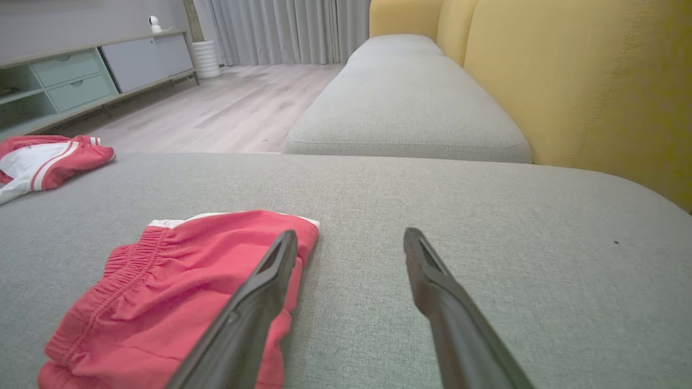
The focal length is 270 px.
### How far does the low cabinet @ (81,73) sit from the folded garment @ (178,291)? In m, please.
About 2.40 m apart.

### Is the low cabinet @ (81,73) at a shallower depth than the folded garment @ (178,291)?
No.

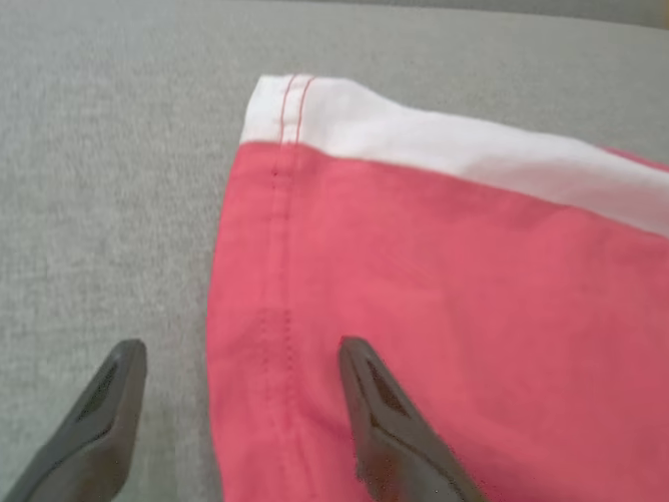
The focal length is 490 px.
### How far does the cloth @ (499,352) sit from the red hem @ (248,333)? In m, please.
About 0.06 m apart.

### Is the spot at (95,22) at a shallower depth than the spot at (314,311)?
No.

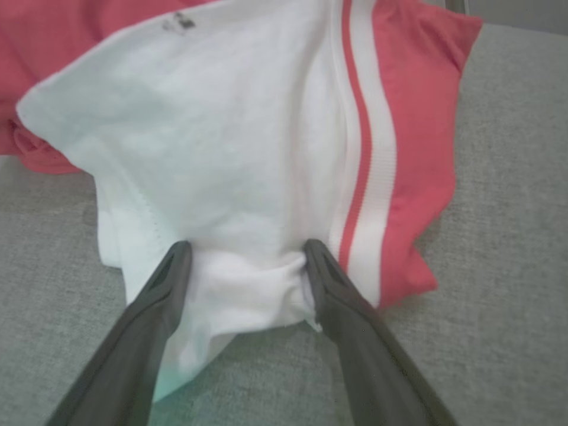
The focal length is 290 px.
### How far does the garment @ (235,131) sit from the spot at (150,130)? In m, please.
About 0.03 m apart.

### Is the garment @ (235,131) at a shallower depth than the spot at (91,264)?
Yes.

